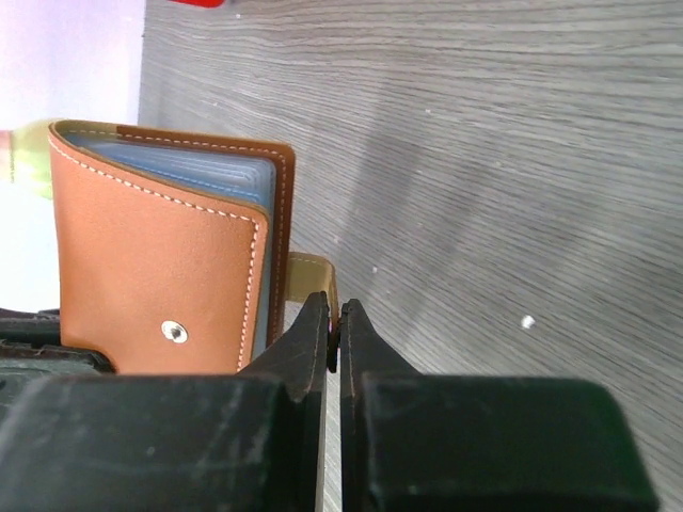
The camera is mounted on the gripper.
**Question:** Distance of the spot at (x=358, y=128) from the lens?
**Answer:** That's 215mm.

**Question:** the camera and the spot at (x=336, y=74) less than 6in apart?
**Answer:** no

